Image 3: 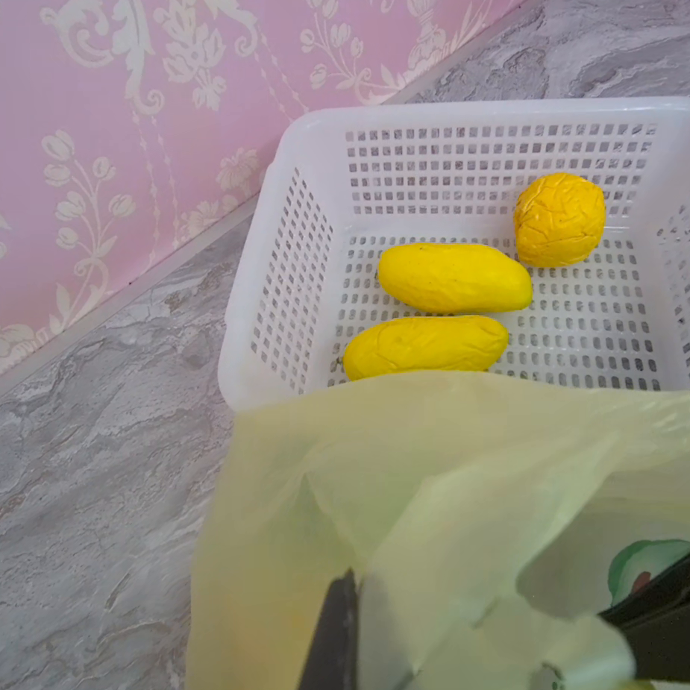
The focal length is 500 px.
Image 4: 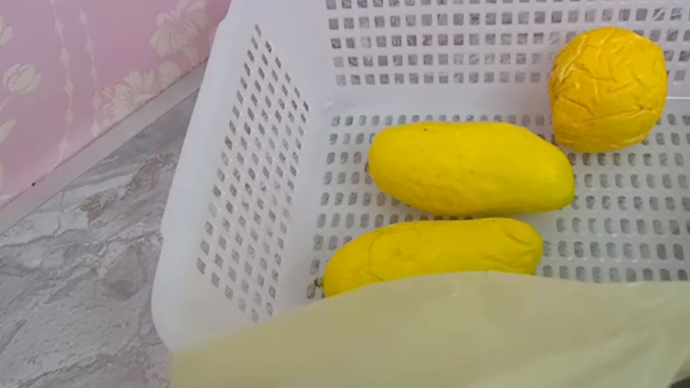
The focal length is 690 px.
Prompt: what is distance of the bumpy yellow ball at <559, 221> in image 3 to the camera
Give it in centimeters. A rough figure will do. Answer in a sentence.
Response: It's 39 cm away.

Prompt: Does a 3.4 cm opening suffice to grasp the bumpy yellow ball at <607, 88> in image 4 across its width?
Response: No

